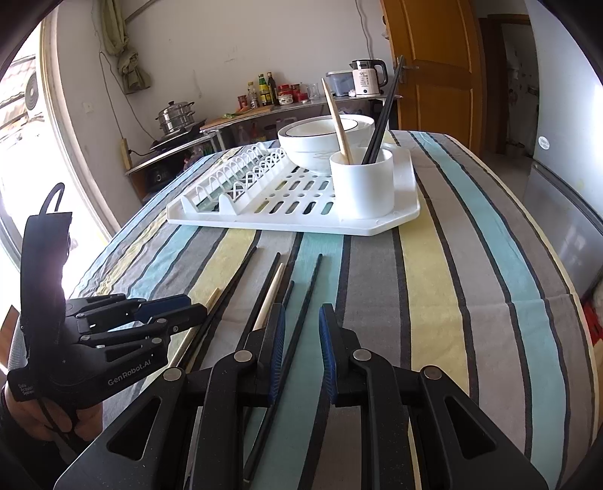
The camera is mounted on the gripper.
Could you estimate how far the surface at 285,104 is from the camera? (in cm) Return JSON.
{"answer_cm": 128.5}
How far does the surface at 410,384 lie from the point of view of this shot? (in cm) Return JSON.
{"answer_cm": 6.3}
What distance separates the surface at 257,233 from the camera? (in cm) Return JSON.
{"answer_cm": 27.2}
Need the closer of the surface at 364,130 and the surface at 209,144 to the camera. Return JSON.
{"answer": "surface at 364,130"}
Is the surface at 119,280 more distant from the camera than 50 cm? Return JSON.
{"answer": false}
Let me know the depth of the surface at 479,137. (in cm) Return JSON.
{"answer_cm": 122.9}
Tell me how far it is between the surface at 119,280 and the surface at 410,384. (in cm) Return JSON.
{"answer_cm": 36.1}
